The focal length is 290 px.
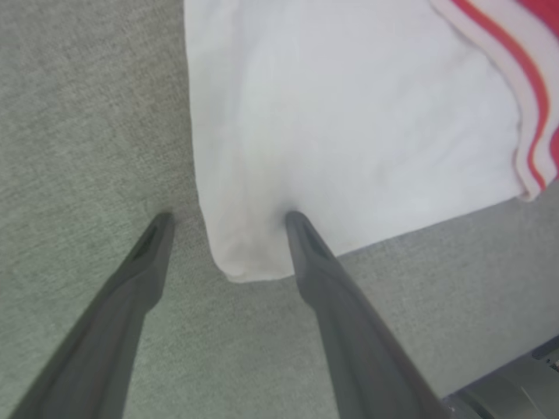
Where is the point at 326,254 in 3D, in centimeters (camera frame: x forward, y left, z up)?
(8.6, -1.3, -1.3)

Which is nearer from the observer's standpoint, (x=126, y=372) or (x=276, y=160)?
(x=126, y=372)

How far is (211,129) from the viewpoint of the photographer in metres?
0.094

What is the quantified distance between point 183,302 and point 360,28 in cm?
11.8

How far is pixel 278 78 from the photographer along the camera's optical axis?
9.5 cm

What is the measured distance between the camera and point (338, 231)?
0.375 ft

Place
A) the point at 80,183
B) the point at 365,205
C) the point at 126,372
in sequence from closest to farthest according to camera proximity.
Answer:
1. the point at 126,372
2. the point at 80,183
3. the point at 365,205

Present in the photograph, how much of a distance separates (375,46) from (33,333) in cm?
16.6

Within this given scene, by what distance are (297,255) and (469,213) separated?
81 mm

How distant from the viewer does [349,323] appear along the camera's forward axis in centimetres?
6.8

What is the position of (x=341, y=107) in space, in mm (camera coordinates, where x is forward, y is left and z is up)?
(102, -21, 36)

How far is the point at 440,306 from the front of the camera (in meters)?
0.137

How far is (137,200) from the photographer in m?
0.094

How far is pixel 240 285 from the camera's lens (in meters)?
0.111

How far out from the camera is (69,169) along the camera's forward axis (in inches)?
3.44

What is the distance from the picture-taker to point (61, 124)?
3.31 inches

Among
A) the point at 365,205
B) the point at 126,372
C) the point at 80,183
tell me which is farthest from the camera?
the point at 365,205

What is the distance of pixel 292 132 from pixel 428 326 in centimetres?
10.9

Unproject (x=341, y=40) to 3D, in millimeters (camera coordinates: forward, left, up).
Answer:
(97, -21, 57)

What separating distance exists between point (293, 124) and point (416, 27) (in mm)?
54

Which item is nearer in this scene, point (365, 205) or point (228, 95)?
point (228, 95)

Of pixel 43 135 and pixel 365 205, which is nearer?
pixel 43 135

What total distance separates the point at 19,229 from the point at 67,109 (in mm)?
47
